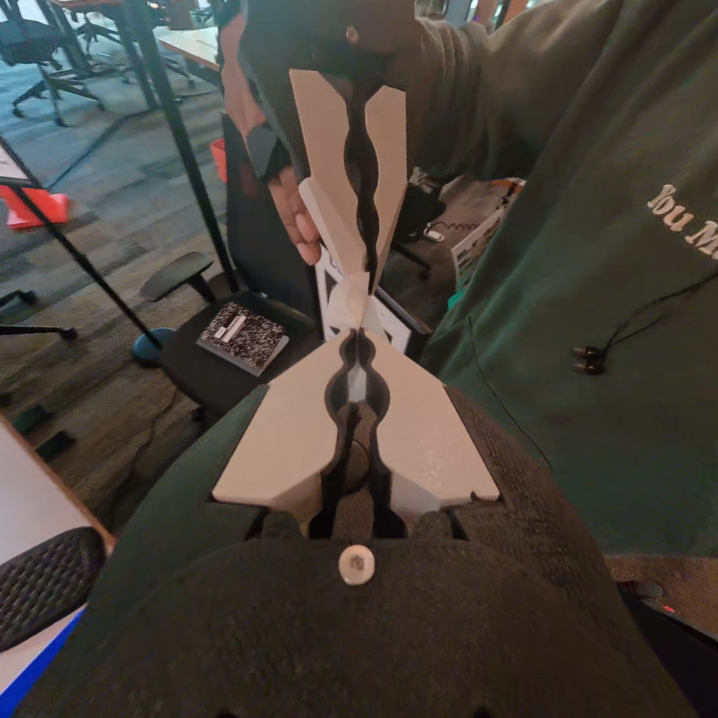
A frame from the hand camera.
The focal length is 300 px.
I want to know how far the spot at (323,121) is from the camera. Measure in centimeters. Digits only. 13.7
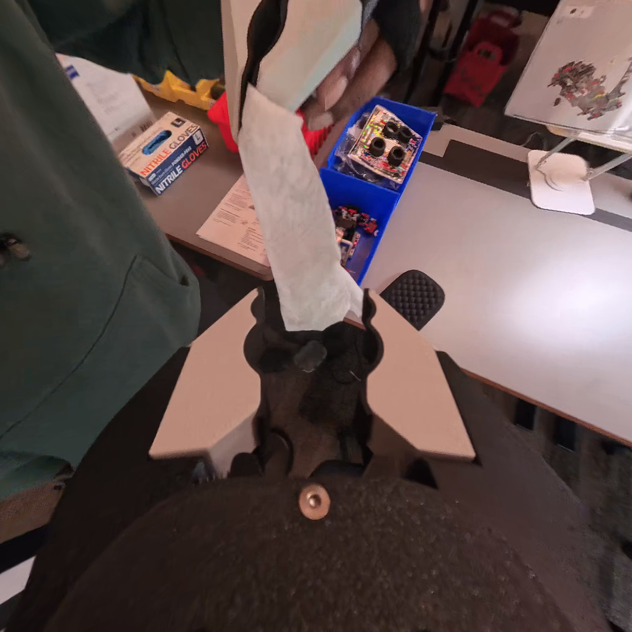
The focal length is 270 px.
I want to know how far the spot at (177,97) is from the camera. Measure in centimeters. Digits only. 81.2
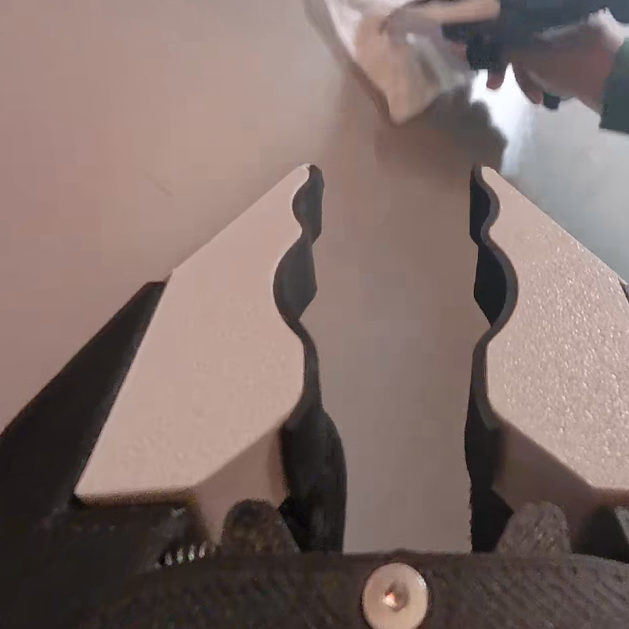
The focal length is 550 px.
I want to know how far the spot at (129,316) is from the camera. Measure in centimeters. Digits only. 9.3
